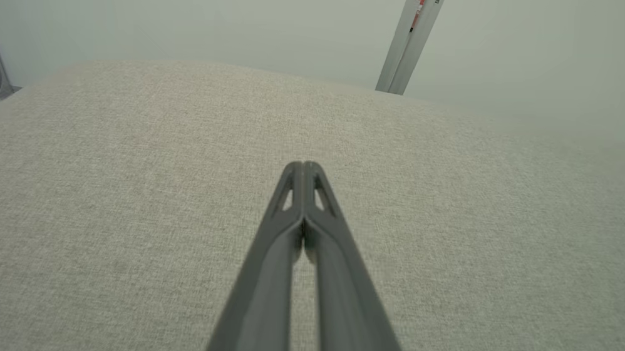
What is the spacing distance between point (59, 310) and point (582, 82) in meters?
1.042

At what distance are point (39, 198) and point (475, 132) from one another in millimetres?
440

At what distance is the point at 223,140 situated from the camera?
0.892 feet

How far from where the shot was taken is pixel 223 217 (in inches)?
8.29

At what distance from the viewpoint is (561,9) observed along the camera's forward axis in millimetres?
648

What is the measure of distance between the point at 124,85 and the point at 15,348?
0.267 m

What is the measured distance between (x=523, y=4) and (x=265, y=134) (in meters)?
0.688

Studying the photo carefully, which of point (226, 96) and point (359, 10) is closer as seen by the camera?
point (226, 96)

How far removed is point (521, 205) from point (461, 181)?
55 mm

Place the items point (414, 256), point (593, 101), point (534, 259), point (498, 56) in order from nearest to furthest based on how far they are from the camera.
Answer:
point (414, 256), point (534, 259), point (498, 56), point (593, 101)

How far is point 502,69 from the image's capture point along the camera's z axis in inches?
28.87

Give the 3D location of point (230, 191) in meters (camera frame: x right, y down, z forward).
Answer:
(-0.062, 0.012, 0.229)

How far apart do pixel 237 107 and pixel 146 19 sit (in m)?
0.521

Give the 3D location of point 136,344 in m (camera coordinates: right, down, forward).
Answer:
(-0.087, 0.084, 0.150)

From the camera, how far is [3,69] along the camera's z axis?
70.3 cm

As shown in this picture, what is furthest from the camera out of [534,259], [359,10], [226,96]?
[359,10]

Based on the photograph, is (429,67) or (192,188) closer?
(192,188)

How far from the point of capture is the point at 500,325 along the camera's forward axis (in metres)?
0.200

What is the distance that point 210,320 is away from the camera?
0.164 m

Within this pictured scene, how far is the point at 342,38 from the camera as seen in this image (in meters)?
0.684

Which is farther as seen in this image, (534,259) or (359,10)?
(359,10)

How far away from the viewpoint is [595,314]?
8.67 inches

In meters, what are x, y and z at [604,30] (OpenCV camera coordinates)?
(0.654, -0.323, 0.676)
